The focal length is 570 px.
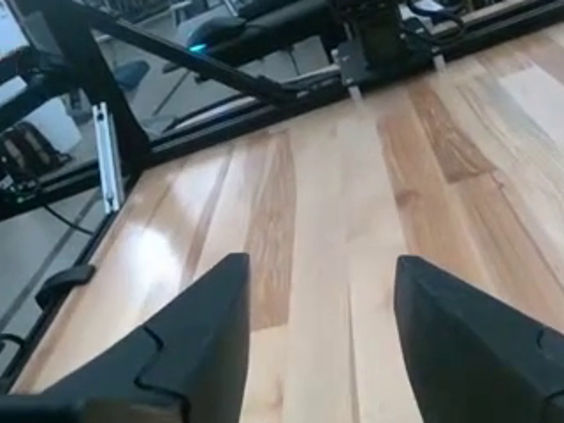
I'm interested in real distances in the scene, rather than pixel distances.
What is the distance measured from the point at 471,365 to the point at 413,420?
226 millimetres

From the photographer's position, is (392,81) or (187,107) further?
(187,107)

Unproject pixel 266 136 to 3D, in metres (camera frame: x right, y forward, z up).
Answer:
(-0.020, 0.710, 0.095)

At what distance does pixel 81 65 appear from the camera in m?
0.74

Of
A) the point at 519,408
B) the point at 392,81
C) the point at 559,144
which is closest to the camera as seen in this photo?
the point at 519,408

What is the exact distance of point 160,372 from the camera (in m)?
0.06

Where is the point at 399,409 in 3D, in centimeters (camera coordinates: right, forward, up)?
(5.8, 29.2, -9.9)

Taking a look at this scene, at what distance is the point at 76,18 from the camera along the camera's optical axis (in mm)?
712

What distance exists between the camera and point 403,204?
455 millimetres

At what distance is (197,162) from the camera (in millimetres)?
730

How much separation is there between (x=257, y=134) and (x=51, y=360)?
1.258 feet

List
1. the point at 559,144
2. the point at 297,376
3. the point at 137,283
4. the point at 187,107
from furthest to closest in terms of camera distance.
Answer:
1. the point at 187,107
2. the point at 137,283
3. the point at 559,144
4. the point at 297,376

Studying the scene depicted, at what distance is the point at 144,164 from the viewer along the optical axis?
794 mm

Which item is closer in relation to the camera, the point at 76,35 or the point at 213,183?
the point at 213,183

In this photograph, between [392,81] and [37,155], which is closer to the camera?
[392,81]

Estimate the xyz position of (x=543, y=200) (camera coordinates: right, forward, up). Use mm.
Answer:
(178, 393, 8)

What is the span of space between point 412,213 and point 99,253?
1.093 ft

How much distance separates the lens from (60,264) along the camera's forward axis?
0.62 m

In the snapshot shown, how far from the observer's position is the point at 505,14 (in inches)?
27.81

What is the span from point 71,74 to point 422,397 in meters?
0.75

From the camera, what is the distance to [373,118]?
0.63 m

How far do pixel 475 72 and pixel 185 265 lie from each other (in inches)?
15.20

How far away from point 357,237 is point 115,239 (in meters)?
0.29
